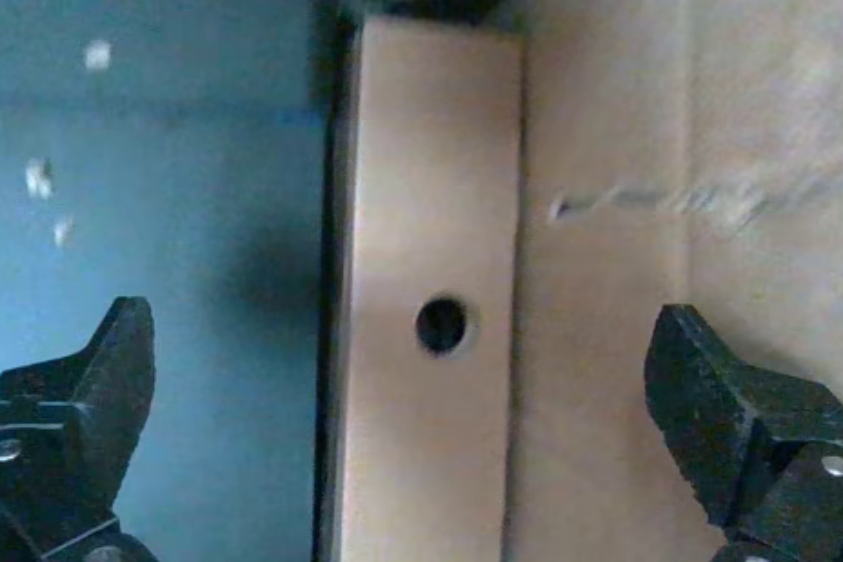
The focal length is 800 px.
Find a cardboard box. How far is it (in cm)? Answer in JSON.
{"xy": [420, 319], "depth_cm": 21.7}
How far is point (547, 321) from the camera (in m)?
0.205
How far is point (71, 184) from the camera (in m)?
0.228
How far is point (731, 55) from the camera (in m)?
0.144
